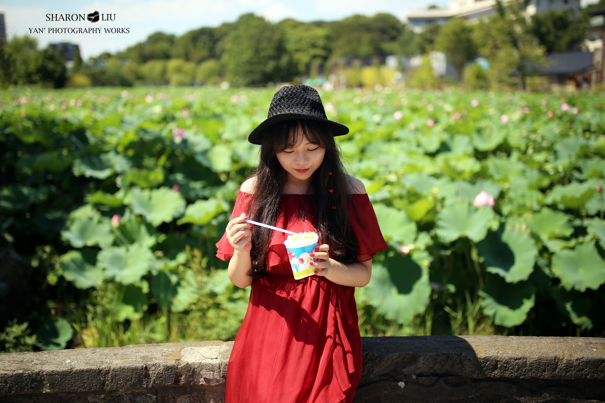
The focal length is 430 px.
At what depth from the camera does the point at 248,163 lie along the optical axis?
3900 millimetres

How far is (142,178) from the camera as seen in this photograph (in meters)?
3.45

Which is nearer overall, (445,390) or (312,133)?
(312,133)

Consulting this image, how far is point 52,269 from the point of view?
3088mm

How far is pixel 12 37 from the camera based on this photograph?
219 inches

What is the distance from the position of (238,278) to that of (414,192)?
7.65 ft

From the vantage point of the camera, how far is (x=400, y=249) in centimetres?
265

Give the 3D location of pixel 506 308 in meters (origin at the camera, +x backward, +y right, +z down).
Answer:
(-2.51, 1.20, 0.63)

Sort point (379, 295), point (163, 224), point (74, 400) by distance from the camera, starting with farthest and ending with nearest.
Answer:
1. point (163, 224)
2. point (379, 295)
3. point (74, 400)

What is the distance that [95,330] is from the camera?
2.46 m

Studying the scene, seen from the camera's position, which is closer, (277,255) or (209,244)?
(277,255)

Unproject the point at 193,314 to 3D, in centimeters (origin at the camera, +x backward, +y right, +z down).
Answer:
(-254, -65, 67)

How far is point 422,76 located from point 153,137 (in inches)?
1189

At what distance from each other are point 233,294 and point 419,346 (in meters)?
1.41

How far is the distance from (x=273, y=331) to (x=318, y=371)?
172 millimetres

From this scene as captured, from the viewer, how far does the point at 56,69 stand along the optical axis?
55.4ft

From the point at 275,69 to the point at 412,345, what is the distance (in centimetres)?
5141

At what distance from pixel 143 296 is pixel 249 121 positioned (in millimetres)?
3490

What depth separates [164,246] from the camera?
313cm

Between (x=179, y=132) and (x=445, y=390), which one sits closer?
(x=445, y=390)

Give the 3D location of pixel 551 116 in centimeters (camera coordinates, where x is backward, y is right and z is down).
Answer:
(-695, 406, -138)

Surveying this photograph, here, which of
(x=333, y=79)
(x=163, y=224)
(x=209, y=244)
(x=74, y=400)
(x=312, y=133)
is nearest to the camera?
(x=312, y=133)

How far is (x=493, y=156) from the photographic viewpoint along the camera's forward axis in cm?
482
